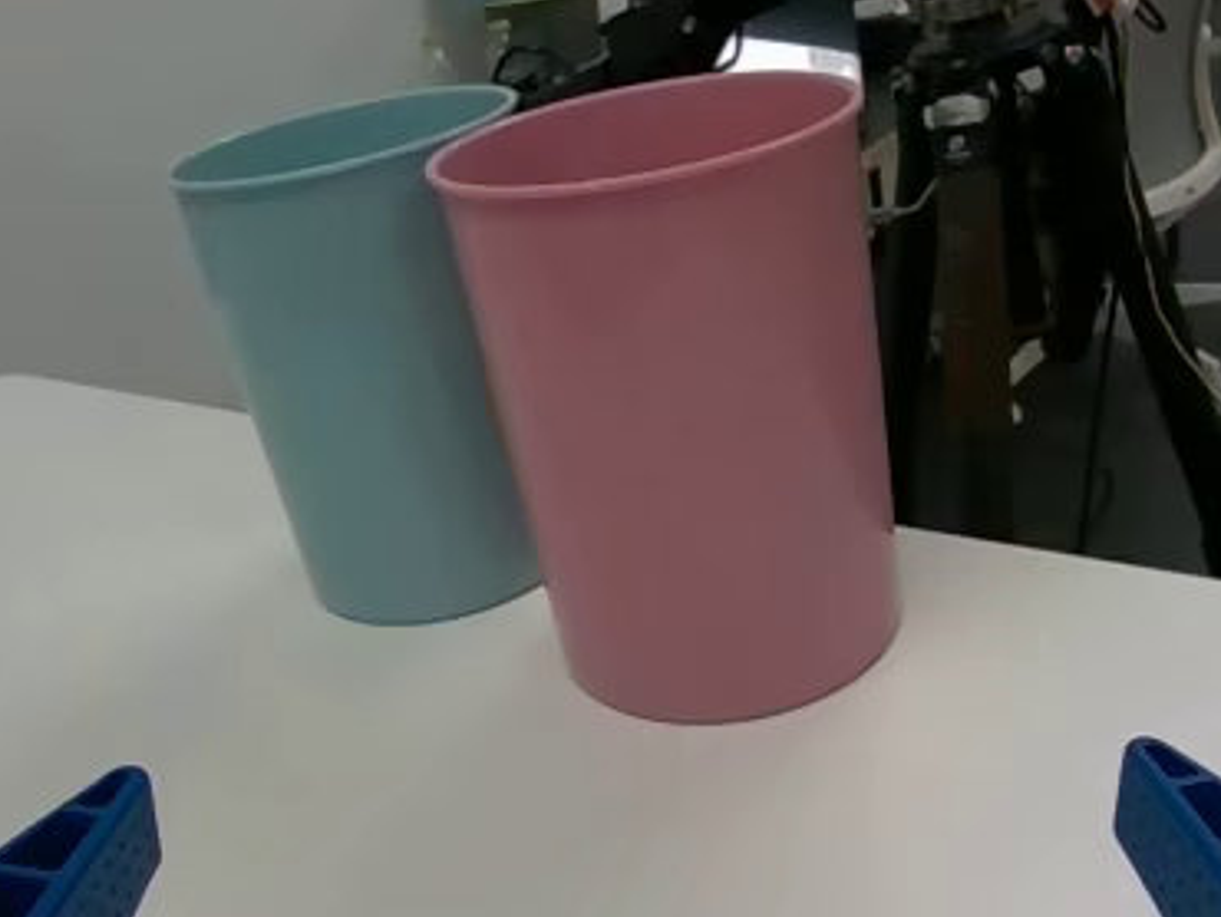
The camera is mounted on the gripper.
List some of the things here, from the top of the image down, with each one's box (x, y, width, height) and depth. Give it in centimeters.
pink plastic bin: [429, 73, 469, 649], 42.7 cm
light blue plastic bin: [172, 86, 366, 537], 53.5 cm

